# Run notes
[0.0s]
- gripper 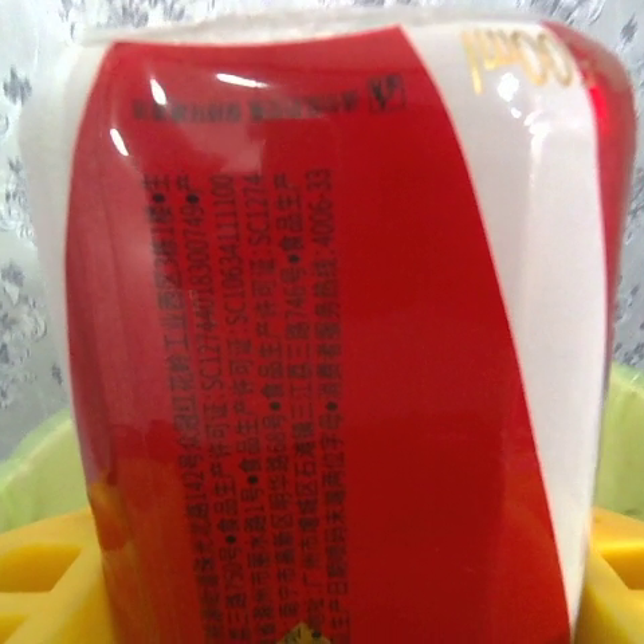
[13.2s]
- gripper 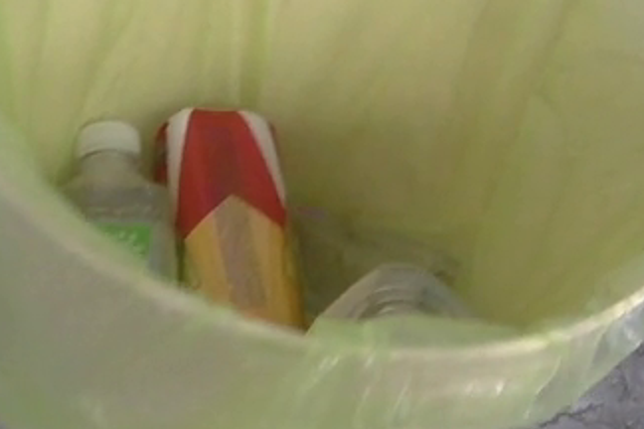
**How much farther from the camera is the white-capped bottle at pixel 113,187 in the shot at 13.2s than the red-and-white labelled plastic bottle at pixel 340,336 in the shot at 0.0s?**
12.9 inches

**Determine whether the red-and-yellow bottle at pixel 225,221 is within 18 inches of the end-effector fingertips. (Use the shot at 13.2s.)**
Yes

